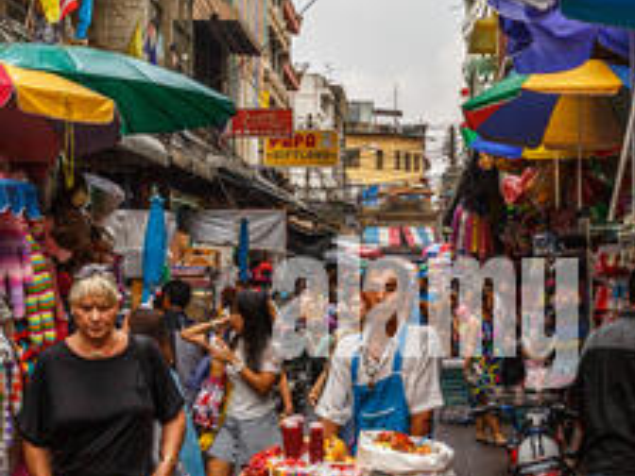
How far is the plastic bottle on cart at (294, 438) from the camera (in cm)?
459.0
